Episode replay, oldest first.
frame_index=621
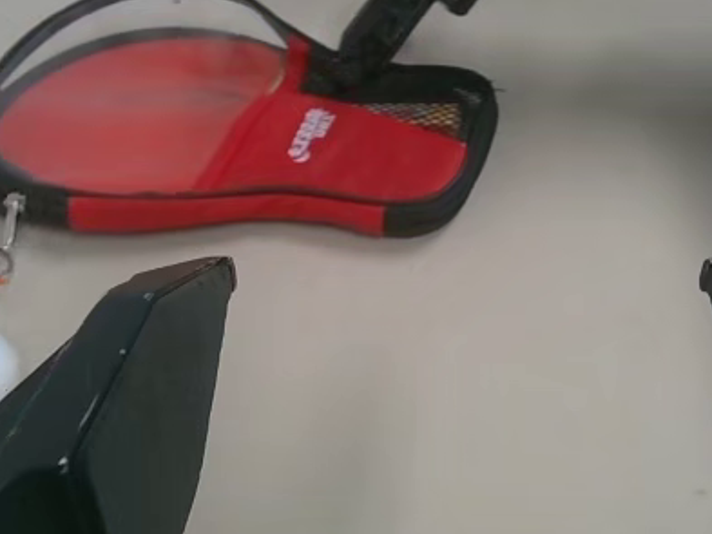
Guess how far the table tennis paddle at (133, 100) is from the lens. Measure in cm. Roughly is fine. 39
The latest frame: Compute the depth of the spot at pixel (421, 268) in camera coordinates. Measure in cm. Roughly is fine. 30
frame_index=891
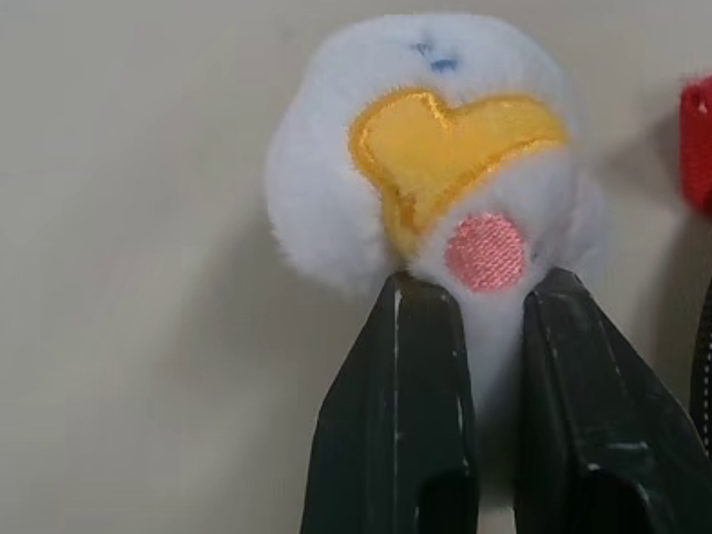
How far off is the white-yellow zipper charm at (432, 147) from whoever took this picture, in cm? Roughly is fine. 9
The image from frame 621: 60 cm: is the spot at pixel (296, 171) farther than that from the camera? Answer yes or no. no
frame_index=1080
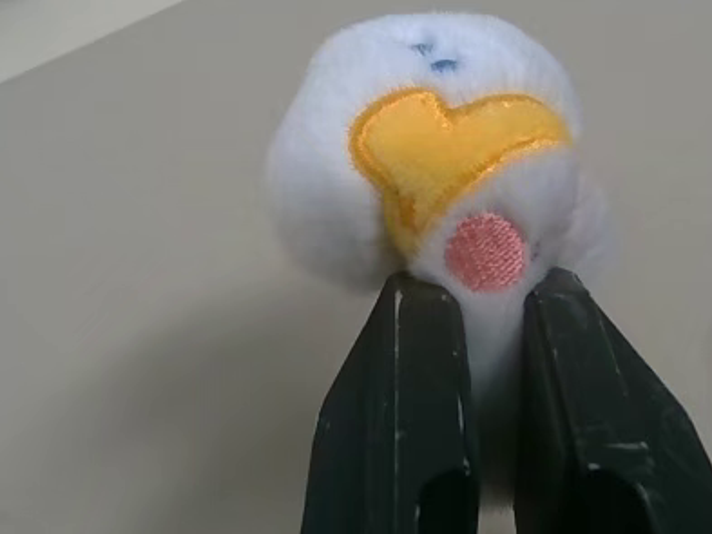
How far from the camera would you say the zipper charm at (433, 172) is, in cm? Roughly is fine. 8
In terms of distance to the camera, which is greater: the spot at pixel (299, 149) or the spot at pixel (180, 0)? spot at pixel (180, 0)
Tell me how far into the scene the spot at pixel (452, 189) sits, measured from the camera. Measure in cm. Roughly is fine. 8
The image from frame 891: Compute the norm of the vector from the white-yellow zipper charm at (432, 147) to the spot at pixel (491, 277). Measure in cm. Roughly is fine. 2
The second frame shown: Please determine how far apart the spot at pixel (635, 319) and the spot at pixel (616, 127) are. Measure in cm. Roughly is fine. 4
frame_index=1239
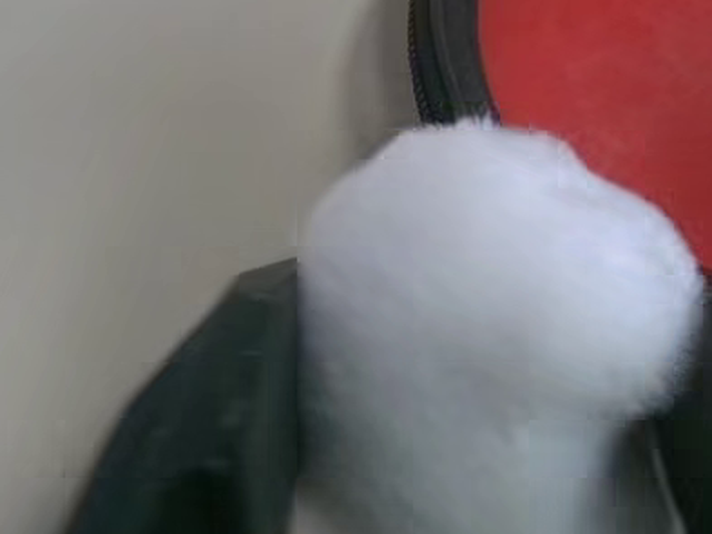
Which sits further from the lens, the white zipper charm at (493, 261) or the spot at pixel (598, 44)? spot at pixel (598, 44)
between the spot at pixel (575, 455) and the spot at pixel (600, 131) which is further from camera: spot at pixel (600, 131)
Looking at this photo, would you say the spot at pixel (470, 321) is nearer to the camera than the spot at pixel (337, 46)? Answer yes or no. yes
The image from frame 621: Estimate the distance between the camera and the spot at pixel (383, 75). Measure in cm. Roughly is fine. 37
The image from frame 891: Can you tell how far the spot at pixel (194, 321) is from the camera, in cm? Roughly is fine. 15
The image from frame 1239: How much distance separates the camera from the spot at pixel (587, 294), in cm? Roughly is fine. 7
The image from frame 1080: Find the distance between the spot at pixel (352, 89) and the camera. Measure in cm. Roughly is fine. 9
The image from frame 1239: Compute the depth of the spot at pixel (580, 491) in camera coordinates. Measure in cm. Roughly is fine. 8
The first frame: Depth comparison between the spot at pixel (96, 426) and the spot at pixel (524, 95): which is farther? spot at pixel (524, 95)
